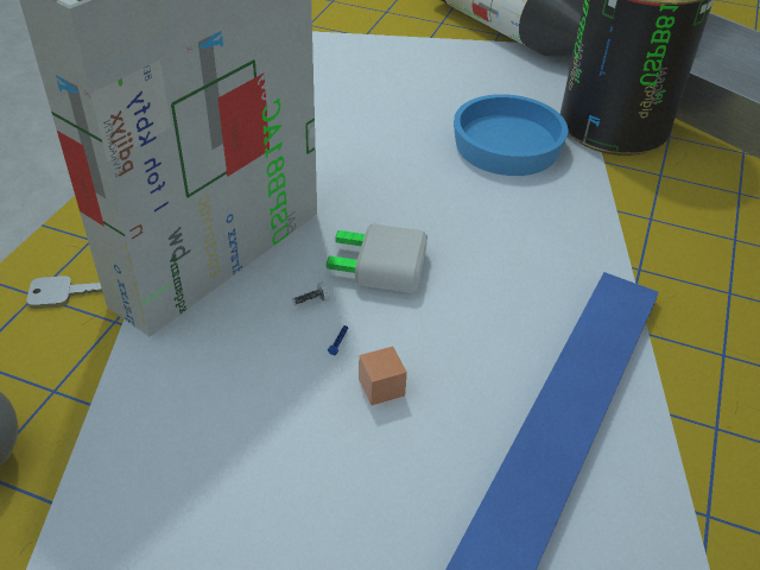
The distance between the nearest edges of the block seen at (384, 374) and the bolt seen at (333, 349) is 0.7 inches.
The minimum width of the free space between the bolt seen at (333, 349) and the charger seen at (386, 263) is 1.2 inches.
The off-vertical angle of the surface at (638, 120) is 0 deg.
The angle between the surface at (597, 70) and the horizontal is 90 deg.
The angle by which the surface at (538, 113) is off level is 80 deg.
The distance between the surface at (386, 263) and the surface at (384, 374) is 3.0 inches.
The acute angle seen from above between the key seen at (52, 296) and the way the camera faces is 80 deg.
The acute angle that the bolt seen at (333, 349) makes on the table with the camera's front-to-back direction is 18 deg.
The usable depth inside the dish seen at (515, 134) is 0.5 inches.
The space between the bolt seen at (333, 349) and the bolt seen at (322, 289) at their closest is 0.8 inches.
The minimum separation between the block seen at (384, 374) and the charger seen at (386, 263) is 2.0 inches.
